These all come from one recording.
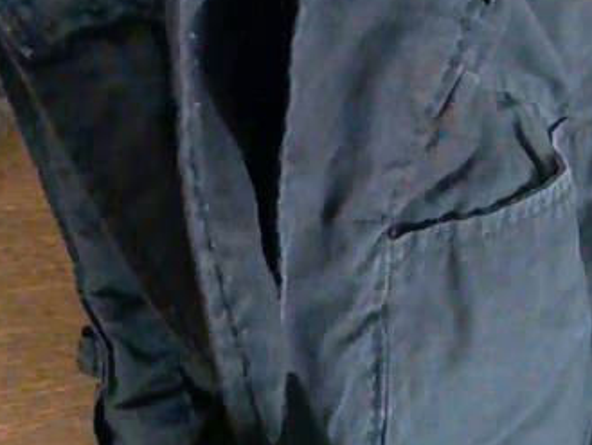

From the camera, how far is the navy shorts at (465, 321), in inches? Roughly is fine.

9 inches or so.

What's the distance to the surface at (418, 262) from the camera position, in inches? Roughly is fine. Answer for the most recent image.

Close to 8 inches.

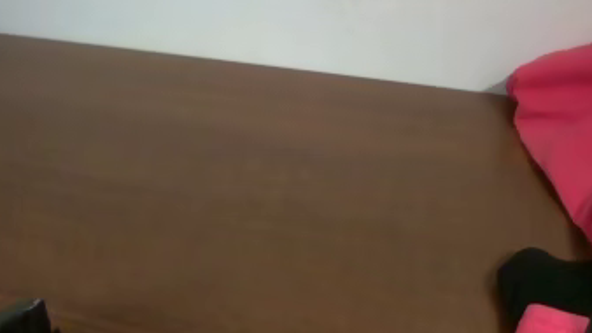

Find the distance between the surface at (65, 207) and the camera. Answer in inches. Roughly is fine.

It's about 16 inches away.

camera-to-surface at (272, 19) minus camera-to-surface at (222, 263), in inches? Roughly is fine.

by 10 inches

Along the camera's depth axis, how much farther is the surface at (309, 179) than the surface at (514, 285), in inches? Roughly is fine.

It's 4 inches farther away.

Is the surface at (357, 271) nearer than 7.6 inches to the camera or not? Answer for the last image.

no

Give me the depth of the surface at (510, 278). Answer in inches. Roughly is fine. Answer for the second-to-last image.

Somewhere near 9 inches.

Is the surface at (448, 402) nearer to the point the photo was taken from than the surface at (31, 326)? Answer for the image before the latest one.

no

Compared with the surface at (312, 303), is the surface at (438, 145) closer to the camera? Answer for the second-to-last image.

no

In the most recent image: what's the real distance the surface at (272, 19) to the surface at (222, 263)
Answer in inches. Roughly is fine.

They're about 13 inches apart.

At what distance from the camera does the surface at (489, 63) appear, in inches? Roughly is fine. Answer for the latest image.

Estimated at 23 inches.

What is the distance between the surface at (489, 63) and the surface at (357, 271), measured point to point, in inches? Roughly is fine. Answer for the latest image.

About 13 inches apart.

